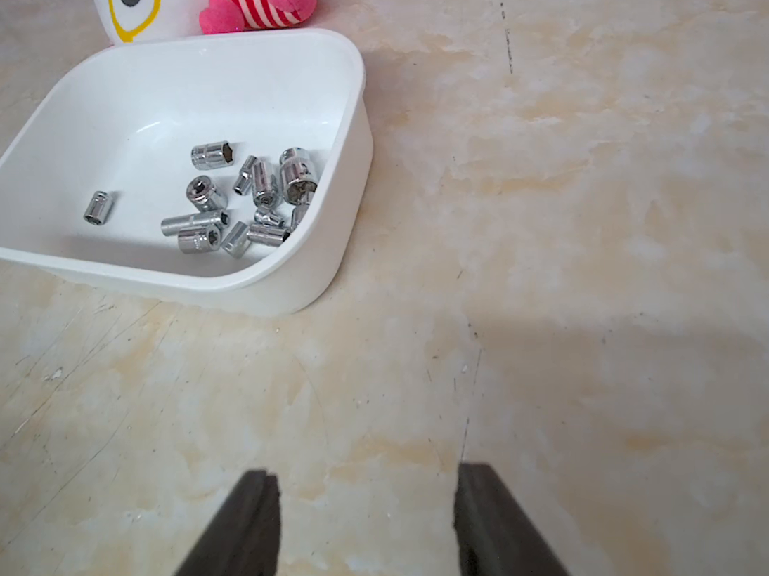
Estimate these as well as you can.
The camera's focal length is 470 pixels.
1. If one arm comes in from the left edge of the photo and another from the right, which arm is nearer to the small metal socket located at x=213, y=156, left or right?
left
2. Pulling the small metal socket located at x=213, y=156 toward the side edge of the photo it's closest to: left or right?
left
